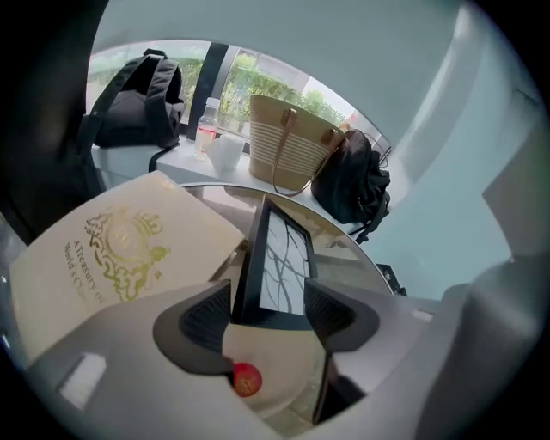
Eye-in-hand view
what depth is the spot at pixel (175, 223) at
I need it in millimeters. 96 mm
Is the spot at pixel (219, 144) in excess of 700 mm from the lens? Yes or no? no
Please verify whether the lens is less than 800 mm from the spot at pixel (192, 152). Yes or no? yes
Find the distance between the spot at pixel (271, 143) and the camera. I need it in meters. 0.351 m
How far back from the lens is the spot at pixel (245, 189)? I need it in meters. 0.259 m
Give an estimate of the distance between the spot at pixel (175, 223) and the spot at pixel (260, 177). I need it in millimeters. 374 mm
